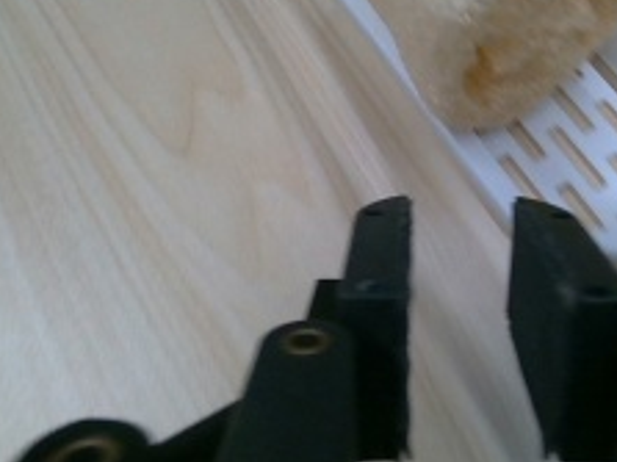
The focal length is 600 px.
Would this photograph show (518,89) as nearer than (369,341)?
No

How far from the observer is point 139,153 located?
178mm

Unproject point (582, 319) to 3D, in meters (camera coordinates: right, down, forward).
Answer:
(0.033, 0.011, 0.069)

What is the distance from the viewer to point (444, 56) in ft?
0.444

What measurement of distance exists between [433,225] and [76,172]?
10.0cm

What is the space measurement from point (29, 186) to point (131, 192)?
0.092ft

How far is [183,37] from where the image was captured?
193 millimetres

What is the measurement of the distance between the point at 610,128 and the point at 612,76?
1.9cm

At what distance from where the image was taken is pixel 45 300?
0.539 feet

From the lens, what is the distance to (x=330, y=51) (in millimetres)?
186

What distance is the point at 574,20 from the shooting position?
0.135 meters

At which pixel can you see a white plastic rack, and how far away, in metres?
[590,153], 0.161 metres

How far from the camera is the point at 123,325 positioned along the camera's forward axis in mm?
160

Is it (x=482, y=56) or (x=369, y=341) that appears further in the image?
(x=482, y=56)

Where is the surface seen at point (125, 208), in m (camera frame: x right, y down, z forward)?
(-0.048, -0.006, 0.172)

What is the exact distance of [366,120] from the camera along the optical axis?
0.575ft

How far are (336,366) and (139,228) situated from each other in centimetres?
11.4
